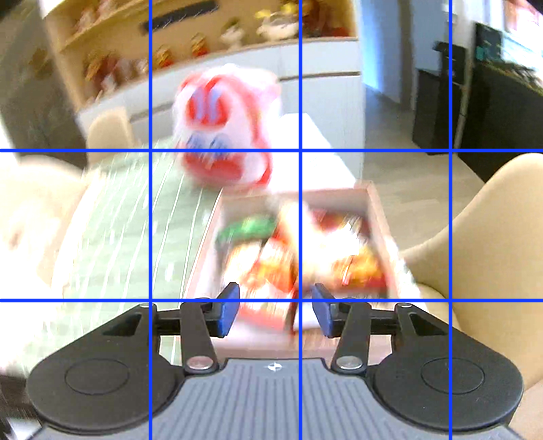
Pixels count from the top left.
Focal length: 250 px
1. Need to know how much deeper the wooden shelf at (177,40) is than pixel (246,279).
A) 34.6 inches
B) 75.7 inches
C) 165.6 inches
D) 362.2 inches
A
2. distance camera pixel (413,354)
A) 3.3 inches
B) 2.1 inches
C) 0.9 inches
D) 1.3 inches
B
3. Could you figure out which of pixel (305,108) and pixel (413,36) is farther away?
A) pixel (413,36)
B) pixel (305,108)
A
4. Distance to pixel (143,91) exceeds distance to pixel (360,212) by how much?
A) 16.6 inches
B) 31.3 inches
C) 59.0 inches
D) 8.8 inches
B
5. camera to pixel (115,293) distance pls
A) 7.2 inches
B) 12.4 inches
B
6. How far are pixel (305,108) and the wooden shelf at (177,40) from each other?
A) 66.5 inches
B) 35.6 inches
B
